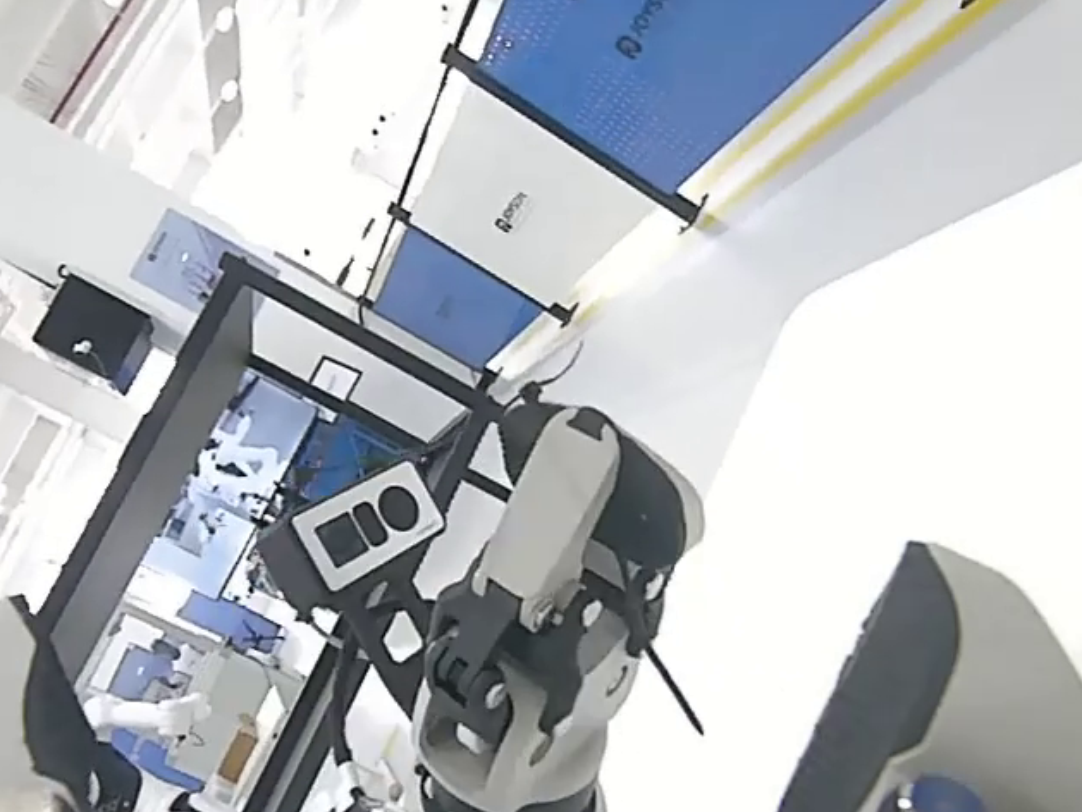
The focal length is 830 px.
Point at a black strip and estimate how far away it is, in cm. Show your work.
Position in the image: (683, 209)
Opposite edges: (444, 51), (695, 218)
Apparent span = √((695 - 444)² + (218 - 51)²) = 301 px
Real span ≈ 105.3 cm
Distance from the camera = focal length · real span / apparent span = 830 · 105.3 / 301 = 290.4 cm
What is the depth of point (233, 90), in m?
4.579
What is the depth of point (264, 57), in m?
4.550
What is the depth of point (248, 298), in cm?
104.1
